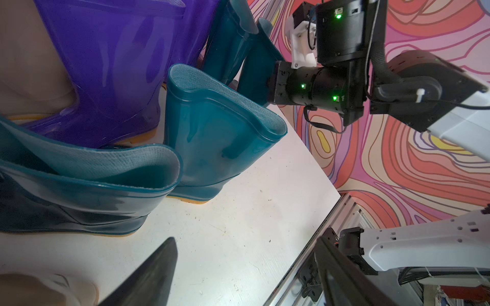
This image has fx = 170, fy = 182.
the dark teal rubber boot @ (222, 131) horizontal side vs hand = left
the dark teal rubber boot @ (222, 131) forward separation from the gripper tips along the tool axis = 15.9 cm
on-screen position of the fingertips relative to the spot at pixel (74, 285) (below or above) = above
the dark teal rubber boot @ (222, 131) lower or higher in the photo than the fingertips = higher
